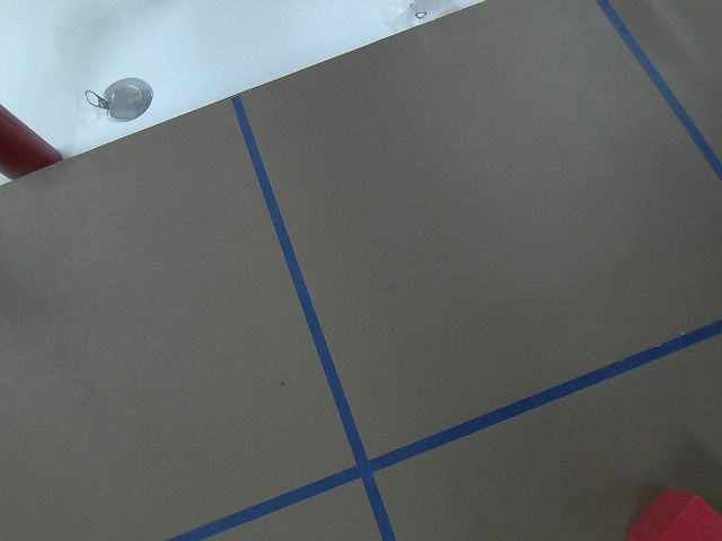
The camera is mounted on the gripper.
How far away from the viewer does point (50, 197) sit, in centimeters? 55.4 centimeters
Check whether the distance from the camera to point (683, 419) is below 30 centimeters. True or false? false
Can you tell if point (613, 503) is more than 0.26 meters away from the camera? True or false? true
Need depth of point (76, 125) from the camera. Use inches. 27.2 inches
